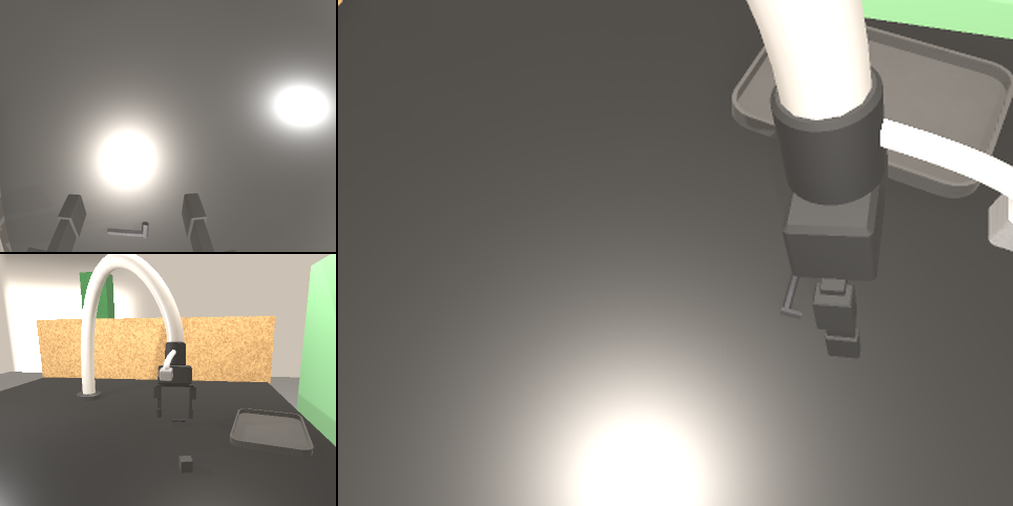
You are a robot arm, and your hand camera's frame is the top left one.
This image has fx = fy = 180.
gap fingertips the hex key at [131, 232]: 47 mm.
